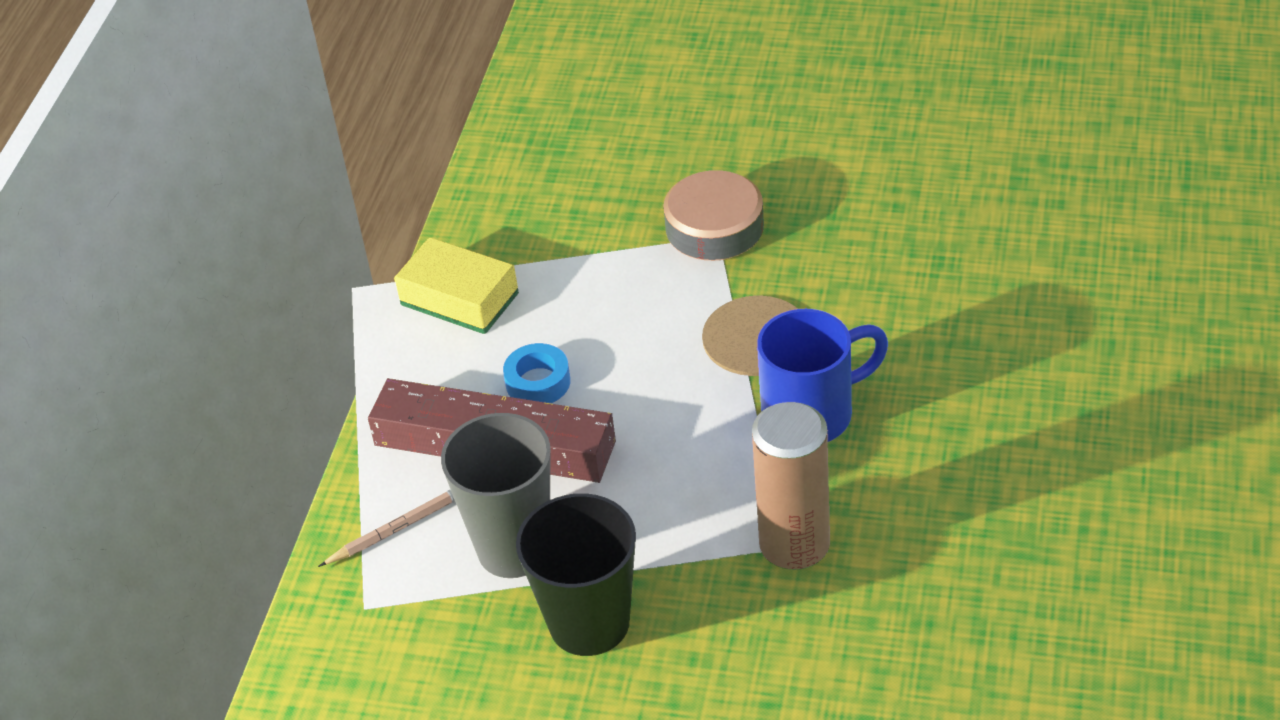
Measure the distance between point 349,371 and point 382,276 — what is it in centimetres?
27.5

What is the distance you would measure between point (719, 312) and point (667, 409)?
11.2cm

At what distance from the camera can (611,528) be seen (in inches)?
60.63

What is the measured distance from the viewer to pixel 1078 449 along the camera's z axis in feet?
5.421

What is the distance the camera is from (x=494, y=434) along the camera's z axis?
1.586 meters

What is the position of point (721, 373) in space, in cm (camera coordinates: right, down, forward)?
(6.6, 1.1, 173.8)

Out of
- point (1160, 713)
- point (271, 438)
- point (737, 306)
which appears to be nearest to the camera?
point (1160, 713)

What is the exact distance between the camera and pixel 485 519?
154.8 cm

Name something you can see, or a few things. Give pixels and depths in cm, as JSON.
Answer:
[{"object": "box", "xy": [446, 408], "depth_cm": 168.8}, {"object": "mug", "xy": [812, 352], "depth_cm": 169.8}]

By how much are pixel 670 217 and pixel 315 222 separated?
80.5 centimetres

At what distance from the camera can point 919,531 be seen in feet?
5.280

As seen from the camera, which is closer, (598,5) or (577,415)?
(577,415)

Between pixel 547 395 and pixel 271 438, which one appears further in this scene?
pixel 271 438

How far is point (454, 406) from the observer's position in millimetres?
1688

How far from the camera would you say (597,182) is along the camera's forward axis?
1.913 metres

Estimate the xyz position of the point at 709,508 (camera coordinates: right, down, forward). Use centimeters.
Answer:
(5.3, 11.4, 164.0)

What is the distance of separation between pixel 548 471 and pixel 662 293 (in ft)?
1.000

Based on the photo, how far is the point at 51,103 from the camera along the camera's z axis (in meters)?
1.862
